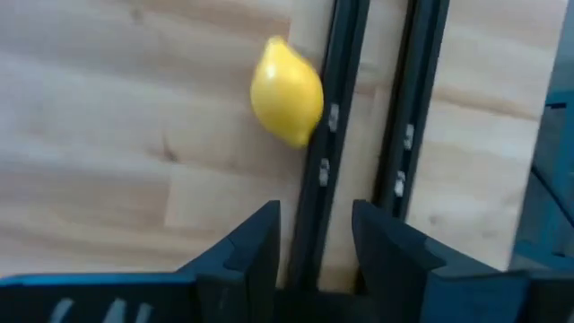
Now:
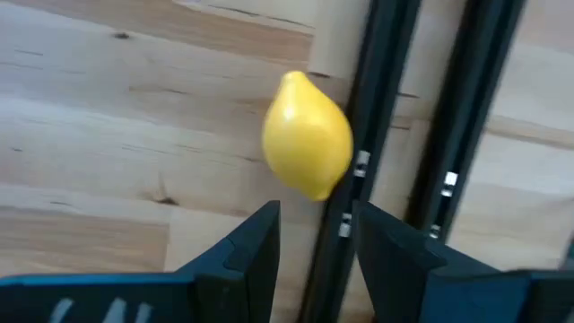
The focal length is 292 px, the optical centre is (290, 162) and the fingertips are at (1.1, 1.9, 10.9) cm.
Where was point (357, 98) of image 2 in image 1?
[327, 63]
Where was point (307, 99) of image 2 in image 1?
[285, 59]
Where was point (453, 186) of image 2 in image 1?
[411, 139]
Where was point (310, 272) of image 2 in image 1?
[296, 221]
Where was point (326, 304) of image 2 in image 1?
[309, 255]
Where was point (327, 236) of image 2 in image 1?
[309, 184]
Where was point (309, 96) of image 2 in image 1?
[288, 57]
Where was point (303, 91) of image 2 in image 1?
[282, 53]
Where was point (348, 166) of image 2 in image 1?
[322, 121]
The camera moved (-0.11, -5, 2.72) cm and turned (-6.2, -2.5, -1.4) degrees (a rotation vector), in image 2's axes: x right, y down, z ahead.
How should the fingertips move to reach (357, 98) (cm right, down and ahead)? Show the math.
Match in image 1: (327, 63)
Lens distortion: small
Without the rotation = (327, 63) rotated by (6.2, 2.5, 1.4) degrees = (345, 27)
Disparity in y = 27 - 98 = -71 px
Pixels from centre = 27 - 162 = -135 px
Depth = (focal length * move down - pixels from centre * move ahead) / disparity = (292 * (-5) - (-135) * 2.72) / (-71) = (-1460 - (-367.2)) / (-71) = -1092.8 / (-71) = 15.4 cm
Right of the camera = (x - centre x) * depth / focal length = (357 - 290) * 15.4 / 292 = 3.5 cm
Down from the camera = (y - centre y) * depth / focal length = (98 - 162) * 15.4 / 292 = -3.4 cm
Offset = (right, down, depth) - fingertips = (3.5, -3.4, 15.4) - (1.1, 1.9, 10.9) = (2.4, -5.3, 4.5) cm
Between the fingers? no
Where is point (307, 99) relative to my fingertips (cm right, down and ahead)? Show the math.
Match in image 1: (285, 59)
Lens distortion: small
Without the rotation = (285, 59) rotated by (6.2, 2.5, 1.4) degrees = (301, 22)
Disparity in y = 22 - 99 = -77 px
Pixels from centre = 22 - 162 = -140 px
Depth = (focal length * move down - pixels from centre * move ahead) / disparity = (292 * (-5) - (-140) * 2.72) / (-77) = (-1460 - (-380.8)) / (-77) = -1079.2 / (-77) = 14.0 cm
Right of the camera = (x - centre x) * depth / focal length = (307 - 290) * 14.0 / 292 = 0.8 cm
Down from the camera = (y - centre y) * depth / focal length = (99 - 162) * 14.0 / 292 = -3.0 cm
Offset = (right, down, depth) - fingertips = (0.8, -3.0, 14.0) - (1.1, 1.9, 10.9) = (-0.3, -4.9, 3.1) cm
Between the fingers? no
